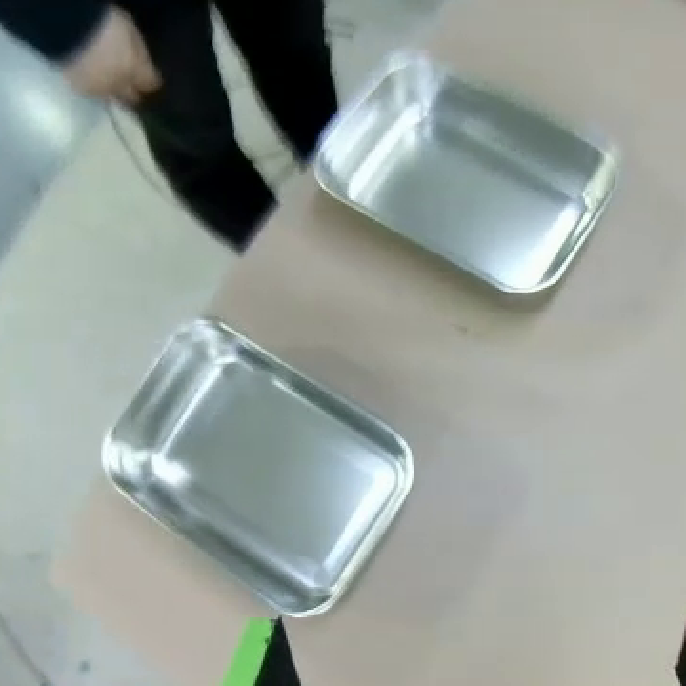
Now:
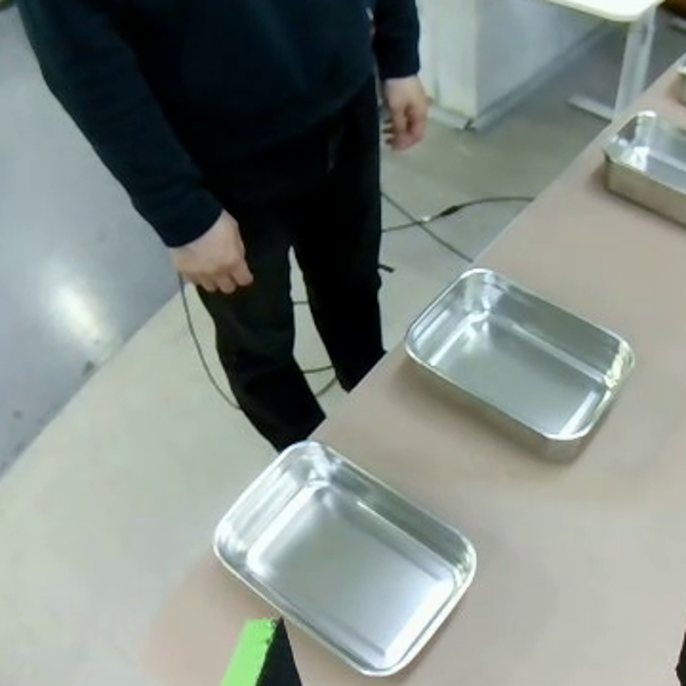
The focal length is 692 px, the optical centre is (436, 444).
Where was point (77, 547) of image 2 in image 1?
[45, 387]
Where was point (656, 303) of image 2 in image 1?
[649, 93]
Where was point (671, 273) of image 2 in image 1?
[668, 53]
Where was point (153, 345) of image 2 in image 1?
[100, 157]
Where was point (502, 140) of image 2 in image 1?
out of view
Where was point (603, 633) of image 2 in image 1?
[579, 533]
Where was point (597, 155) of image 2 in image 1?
out of view
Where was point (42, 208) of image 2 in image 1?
out of view
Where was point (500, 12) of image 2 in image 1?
out of view
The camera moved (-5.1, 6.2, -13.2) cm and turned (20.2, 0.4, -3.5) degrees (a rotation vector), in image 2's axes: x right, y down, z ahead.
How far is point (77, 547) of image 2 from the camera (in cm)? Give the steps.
Match in image 1: (45, 387)
Lens distortion: too large to triangulate
Depth ~ 155.1 cm
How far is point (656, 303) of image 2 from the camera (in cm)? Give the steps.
Match in image 1: (649, 93)
Lens distortion: too large to triangulate
Depth ~ 69.1 cm
